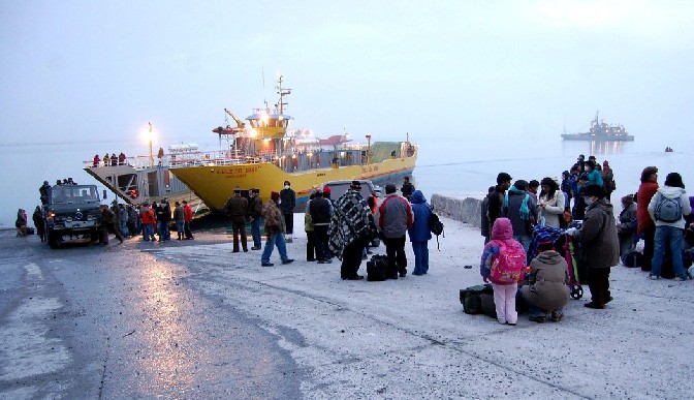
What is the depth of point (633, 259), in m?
8.844
